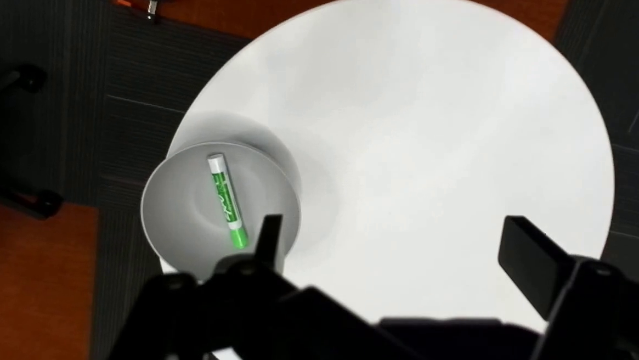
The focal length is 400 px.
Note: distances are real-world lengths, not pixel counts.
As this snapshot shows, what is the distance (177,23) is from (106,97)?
29.6 centimetres

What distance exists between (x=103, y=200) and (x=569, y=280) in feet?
4.413

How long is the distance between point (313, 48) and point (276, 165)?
0.136m

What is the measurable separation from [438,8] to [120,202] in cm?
112.7

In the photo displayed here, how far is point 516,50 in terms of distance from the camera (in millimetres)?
463

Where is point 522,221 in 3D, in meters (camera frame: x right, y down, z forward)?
(0.075, 0.015, 0.149)

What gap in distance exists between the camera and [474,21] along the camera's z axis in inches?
17.59

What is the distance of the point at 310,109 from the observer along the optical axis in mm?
468

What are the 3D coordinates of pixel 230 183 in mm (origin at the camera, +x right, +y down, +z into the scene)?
(-105, 4, 475)

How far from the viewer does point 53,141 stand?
1.168 metres

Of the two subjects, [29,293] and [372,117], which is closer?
[372,117]

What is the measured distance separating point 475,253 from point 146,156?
99.3 centimetres

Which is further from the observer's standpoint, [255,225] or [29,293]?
[29,293]

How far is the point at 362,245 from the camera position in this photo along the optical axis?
533 mm

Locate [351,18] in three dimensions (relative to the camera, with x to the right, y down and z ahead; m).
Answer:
(0.034, -0.172, 0.433)

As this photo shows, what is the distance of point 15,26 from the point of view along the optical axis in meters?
1.061

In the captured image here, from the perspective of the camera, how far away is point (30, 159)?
1.181 metres

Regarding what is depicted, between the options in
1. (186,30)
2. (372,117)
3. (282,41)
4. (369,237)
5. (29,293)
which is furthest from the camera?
(29,293)

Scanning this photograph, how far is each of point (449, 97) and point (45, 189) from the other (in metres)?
1.235

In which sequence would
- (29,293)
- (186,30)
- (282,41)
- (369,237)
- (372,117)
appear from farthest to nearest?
1. (29,293)
2. (186,30)
3. (369,237)
4. (372,117)
5. (282,41)

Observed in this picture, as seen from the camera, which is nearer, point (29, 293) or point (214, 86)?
point (214, 86)

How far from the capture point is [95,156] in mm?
1190

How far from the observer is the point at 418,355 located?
0.074 metres
